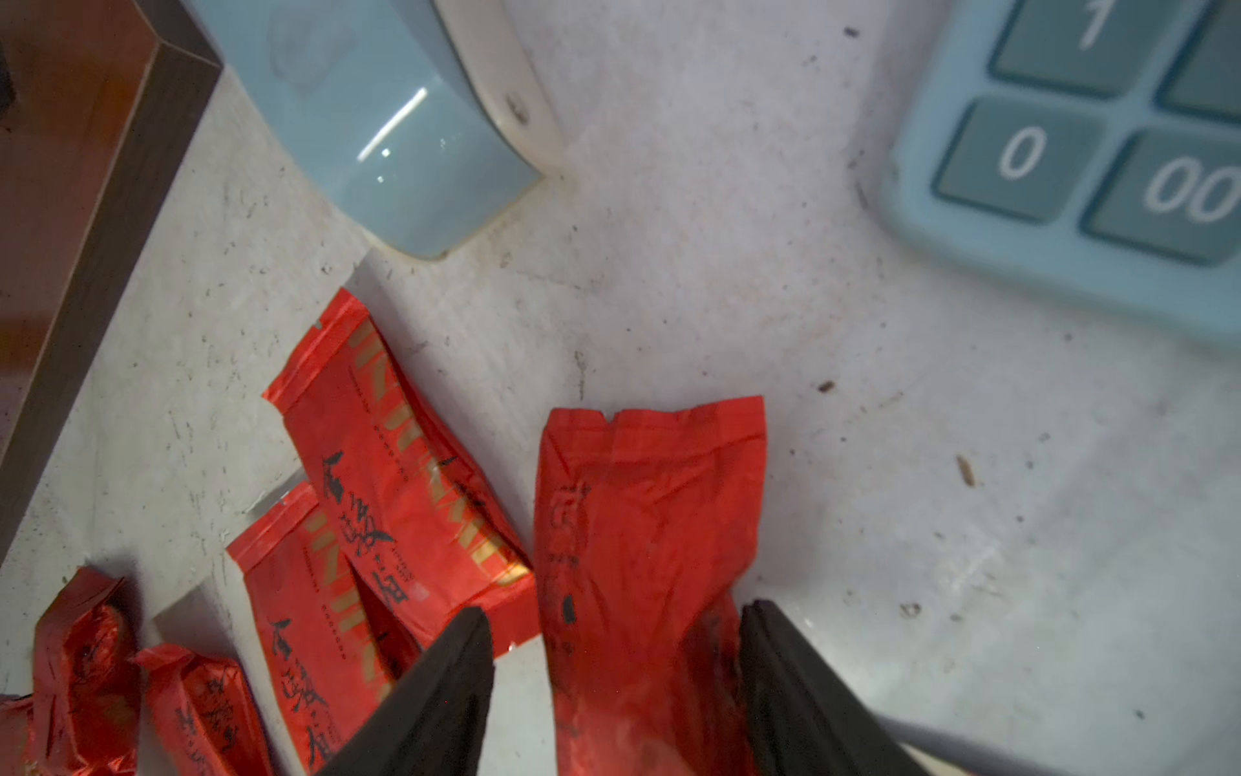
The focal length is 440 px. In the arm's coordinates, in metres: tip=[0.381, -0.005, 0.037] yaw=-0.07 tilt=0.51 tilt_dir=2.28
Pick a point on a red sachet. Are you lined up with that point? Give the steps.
Red sachet: at (648, 494)
Spot straight below the gripper: (615, 627)
Gap right in the image ~ 0.006 m
Gap up in the image ~ 0.028 m
Image right, in the arm's axes = (cos(yaw), sin(yaw)) = (cos(-0.07), sin(-0.07)) = (0.998, -0.070)
Image up, in the arm's axes = (-sin(yaw), cos(yaw)) = (0.070, 0.998)
Move = gap right * image right + gap up * image up = 0.006 * (0.998, -0.070) + 0.028 * (0.070, 0.998) = (0.008, 0.028) m
New position = tip + move = (0.381, -0.005) + (0.008, 0.028) = (0.389, 0.023) m
Length of the move = sqrt(0.008**2 + 0.028**2) = 0.029 m
Lined up (within 0.02 m)? 0.029 >= 0.02, so no
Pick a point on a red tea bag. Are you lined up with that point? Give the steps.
Red tea bag: at (209, 725)
Spot straight below the gripper: (615, 627)
Gap right in the image ~ -0.176 m
Gap up in the image ~ -0.089 m
Image right, in the arm's axes = (cos(yaw), sin(yaw)) = (cos(-0.07), sin(-0.07)) = (0.998, -0.070)
Image up, in the arm's axes = (-sin(yaw), cos(yaw)) = (0.070, 0.998)
Move = gap right * image right + gap up * image up = -0.176 * (0.998, -0.070) + (-0.089) * (0.070, 0.998) = (-0.182, -0.077) m
New position = tip + move = (0.381, -0.005) + (-0.182, -0.077) = (0.199, -0.082) m
Length of the move = sqrt((-0.182)**2 + (-0.077)**2) = 0.198 m
Lined up (within 0.02 m)? 0.198 >= 0.02, so no
